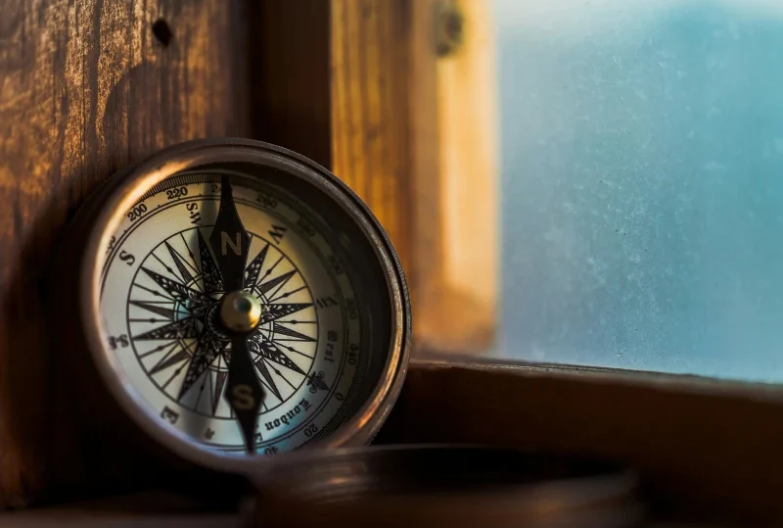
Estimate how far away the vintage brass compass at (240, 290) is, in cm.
41.3
